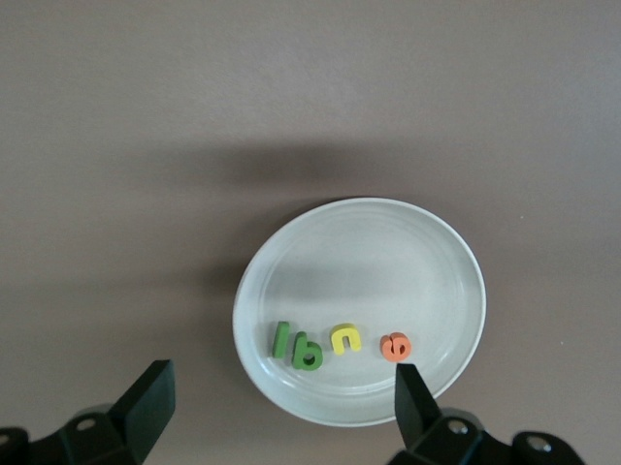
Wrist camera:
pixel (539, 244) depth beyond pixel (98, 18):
2.5 inches
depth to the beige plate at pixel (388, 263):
11.9 inches
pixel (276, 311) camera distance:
12.1 inches
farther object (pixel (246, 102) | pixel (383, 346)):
pixel (383, 346)
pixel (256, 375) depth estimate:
11.8 inches
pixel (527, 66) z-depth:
10.7 inches
